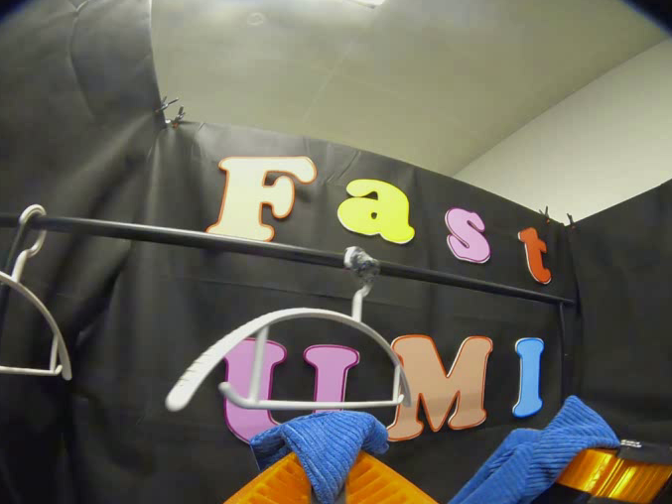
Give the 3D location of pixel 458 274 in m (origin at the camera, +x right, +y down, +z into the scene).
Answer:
(0.349, 0.065, 0.855)

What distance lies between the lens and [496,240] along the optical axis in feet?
3.236

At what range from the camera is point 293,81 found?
5.005ft

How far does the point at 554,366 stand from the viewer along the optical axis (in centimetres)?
77.6

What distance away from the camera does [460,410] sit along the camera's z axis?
642 millimetres

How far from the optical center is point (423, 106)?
1.726m

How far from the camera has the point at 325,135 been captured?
76.25 inches

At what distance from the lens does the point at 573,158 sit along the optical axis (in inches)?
54.10

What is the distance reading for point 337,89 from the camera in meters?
1.602

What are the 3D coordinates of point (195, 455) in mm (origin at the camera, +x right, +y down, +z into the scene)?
(-285, 451, 459)

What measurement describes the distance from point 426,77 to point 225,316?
175.9cm

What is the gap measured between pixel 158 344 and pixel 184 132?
2.303 ft

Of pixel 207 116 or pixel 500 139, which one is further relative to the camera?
pixel 500 139

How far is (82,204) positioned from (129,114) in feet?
0.978

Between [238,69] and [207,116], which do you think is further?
[207,116]

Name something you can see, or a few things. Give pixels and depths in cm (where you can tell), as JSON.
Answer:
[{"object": "rail", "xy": [287, 252], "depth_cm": 31.1}, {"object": "blue cloth", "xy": [319, 448]}]

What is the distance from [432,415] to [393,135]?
187.9 cm

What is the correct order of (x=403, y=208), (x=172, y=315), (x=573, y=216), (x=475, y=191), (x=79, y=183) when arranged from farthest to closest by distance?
1. (x=573, y=216)
2. (x=475, y=191)
3. (x=403, y=208)
4. (x=172, y=315)
5. (x=79, y=183)
